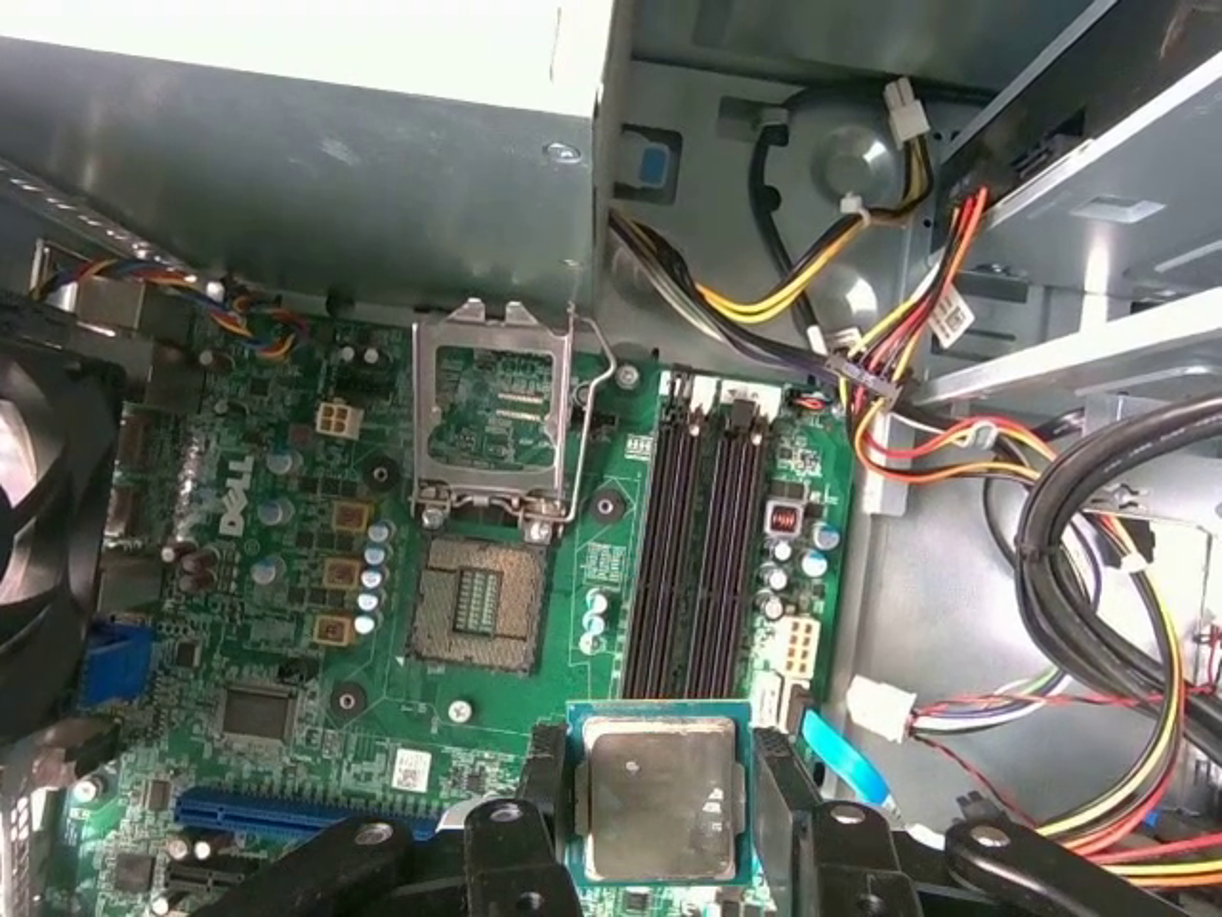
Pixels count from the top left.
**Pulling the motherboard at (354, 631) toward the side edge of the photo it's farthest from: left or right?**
Right.

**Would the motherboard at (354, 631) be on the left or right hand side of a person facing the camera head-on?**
Right.

